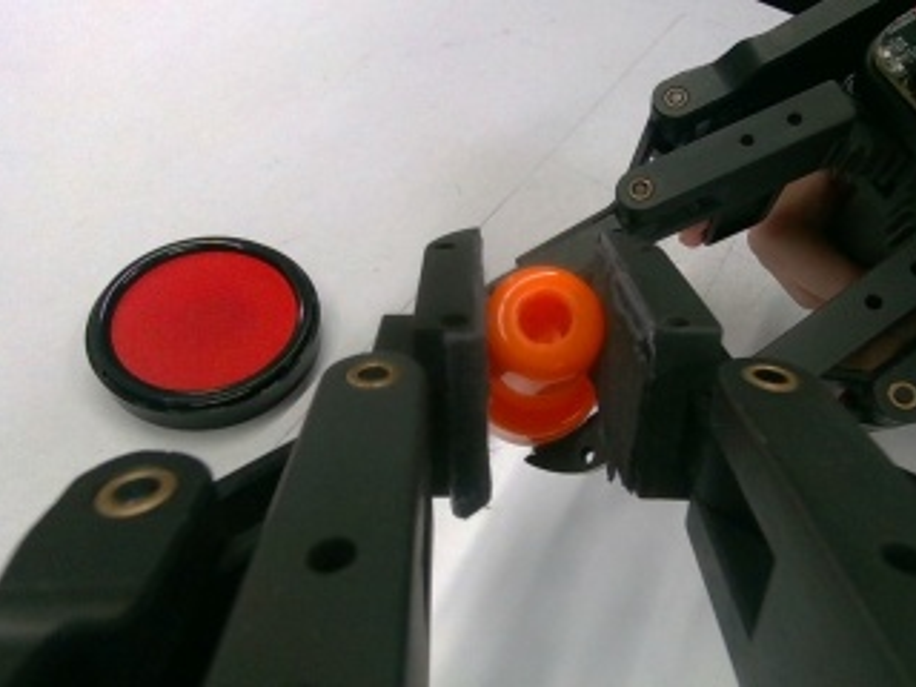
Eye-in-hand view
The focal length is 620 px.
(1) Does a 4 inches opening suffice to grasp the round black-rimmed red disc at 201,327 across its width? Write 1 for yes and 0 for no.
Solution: 1
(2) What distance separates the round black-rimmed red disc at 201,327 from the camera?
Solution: roughly 7.6 inches
